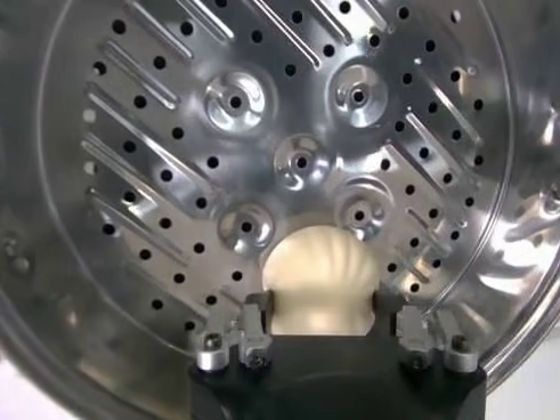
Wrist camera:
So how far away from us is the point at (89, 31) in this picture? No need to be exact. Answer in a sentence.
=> The picture puts the point at (89, 31) at a depth of 19 cm.
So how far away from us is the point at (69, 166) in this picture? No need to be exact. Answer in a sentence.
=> The picture puts the point at (69, 166) at a depth of 20 cm.
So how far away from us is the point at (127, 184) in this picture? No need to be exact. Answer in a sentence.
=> The picture puts the point at (127, 184) at a depth of 21 cm.
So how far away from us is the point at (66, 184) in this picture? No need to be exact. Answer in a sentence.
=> The picture puts the point at (66, 184) at a depth of 20 cm.
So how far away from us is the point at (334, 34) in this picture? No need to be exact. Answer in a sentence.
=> The picture puts the point at (334, 34) at a depth of 21 cm.
